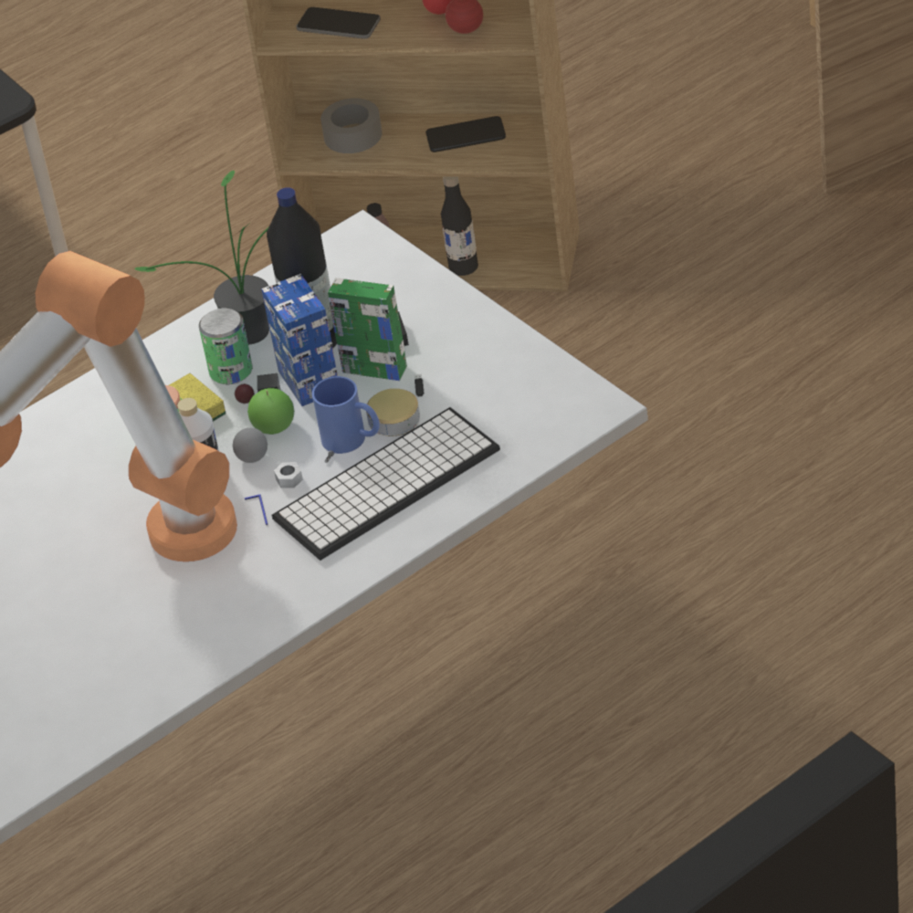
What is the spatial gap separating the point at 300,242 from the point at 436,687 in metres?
0.875

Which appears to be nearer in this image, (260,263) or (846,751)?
(846,751)

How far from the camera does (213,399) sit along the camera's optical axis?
16.913ft

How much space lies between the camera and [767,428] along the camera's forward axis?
5.883m

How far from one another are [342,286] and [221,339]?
22.3 cm

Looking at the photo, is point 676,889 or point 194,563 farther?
point 194,563

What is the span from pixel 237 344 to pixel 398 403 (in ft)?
0.965

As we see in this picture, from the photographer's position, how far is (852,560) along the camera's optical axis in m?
5.607

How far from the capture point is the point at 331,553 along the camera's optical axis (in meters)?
4.899

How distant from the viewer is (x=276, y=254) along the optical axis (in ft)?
16.794

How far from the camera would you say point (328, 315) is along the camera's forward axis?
17.113 ft

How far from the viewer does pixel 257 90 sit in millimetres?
6856

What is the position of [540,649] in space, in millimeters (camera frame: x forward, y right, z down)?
(5533, 146, 339)

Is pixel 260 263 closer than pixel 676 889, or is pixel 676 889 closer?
pixel 676 889

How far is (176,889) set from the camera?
5.225 metres

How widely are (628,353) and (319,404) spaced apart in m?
1.212

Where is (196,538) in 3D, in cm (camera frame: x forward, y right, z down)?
(491.1, -40.4, 12.7)
